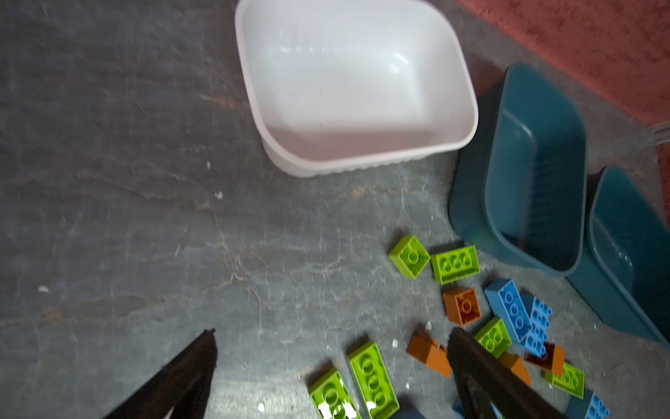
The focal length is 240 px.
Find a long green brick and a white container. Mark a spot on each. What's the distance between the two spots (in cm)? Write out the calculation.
Long green brick: at (571, 383), depth ~ 32.0 cm
White container: at (361, 93), depth ~ 29.2 cm
Gap in the image plane ~ 45.7 cm
Depth gap = 32.0 - 29.2 = 2.8 cm
Distance = sqrt(gap in the image plane**2 + depth gap**2) = sqrt(45.7**2 + 2.8**2) = 45.8 cm
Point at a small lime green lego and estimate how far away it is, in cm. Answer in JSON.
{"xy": [457, 264], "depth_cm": 29.5}
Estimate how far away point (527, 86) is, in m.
0.333
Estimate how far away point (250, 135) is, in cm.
24.2
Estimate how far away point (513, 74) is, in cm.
31.7
